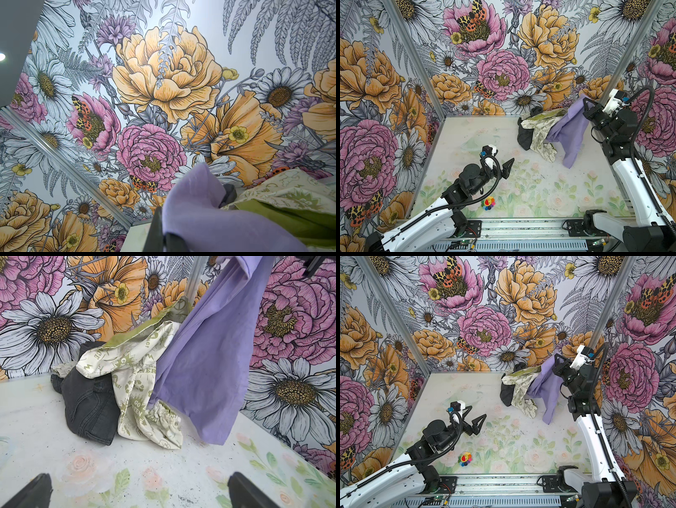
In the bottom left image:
**Question:** how far do the fingers have to go forward to get to the dark charcoal-grey garment at x=89, y=404
(in centimeters)
**Answer:** 28.5 centimetres

**Question:** lateral offset of the dark charcoal-grey garment at x=89, y=404 from the gripper fingers (centimeters)?
**Answer:** left by 11.1 centimetres

